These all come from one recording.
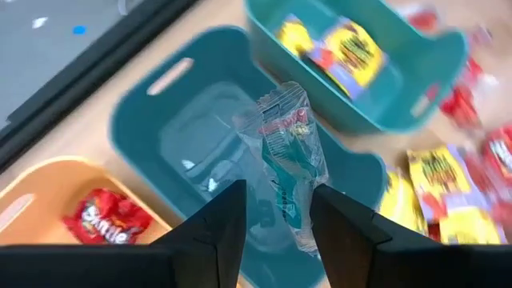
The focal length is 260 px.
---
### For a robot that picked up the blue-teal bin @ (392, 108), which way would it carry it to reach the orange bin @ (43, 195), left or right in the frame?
left

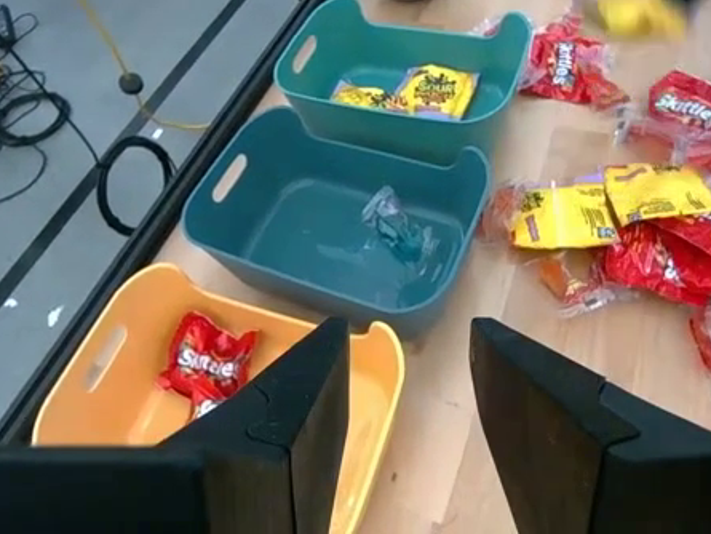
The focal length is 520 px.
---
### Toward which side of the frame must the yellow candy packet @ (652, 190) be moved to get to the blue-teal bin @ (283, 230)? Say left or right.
left

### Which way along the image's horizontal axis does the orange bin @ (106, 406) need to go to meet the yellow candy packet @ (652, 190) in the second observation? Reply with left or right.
right

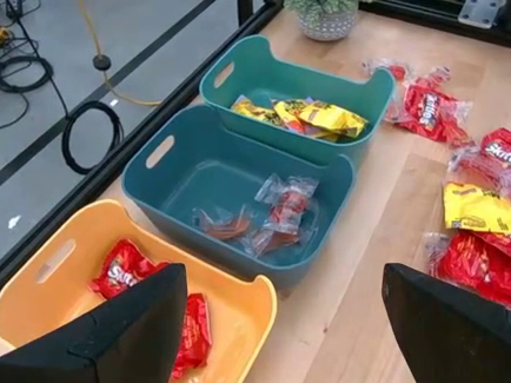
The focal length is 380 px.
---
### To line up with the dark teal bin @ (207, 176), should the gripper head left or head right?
left

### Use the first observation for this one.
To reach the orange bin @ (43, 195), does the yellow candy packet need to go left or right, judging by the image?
left

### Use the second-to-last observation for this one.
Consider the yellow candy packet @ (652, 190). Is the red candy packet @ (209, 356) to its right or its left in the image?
left

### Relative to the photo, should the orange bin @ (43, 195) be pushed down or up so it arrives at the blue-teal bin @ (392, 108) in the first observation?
up

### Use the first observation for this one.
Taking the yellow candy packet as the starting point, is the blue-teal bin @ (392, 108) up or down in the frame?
up

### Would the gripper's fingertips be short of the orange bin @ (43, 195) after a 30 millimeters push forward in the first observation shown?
yes

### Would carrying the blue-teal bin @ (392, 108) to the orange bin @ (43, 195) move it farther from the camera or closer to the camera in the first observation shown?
closer

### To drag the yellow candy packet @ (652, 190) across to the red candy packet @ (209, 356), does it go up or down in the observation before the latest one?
down

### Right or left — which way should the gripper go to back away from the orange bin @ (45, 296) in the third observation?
right

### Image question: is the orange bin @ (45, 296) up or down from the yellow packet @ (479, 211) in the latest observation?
down

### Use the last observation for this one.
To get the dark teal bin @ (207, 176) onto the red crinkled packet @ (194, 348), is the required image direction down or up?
down

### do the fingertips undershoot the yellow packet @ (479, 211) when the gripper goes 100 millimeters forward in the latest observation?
yes

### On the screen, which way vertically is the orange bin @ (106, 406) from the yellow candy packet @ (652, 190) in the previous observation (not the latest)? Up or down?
down

